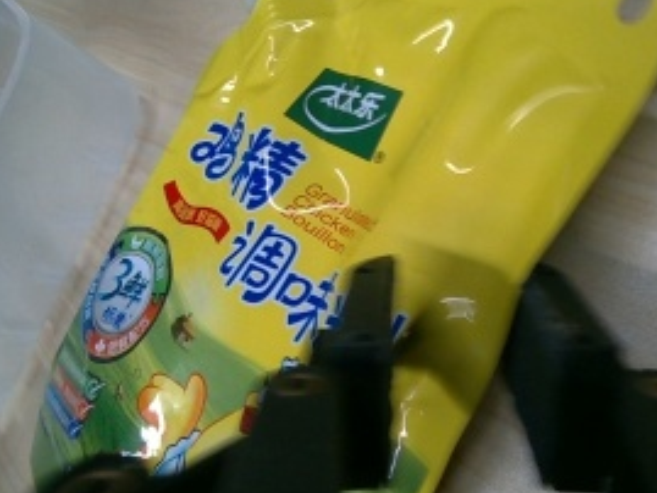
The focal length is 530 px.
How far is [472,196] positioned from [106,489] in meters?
0.069

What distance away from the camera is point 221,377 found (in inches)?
4.81

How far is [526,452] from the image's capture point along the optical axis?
100 mm

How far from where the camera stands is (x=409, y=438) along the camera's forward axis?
3.48 inches

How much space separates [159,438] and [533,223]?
0.321 ft

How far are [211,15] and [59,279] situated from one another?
12.3 centimetres

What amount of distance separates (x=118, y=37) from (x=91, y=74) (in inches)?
3.11

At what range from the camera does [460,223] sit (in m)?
0.093

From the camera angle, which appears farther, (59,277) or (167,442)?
(59,277)

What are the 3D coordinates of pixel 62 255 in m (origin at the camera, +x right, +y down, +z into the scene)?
(-0.104, 0.004, 0.225)

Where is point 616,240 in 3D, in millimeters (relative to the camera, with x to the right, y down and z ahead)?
(58, -1, 100)

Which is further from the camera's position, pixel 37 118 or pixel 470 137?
pixel 37 118

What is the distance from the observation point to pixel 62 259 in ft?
0.740

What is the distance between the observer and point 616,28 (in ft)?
0.283

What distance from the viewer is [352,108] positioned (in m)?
0.127

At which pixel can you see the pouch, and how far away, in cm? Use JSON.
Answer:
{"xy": [392, 152], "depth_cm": 11.4}

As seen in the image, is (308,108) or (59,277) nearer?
(308,108)

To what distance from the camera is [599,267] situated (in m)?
0.100
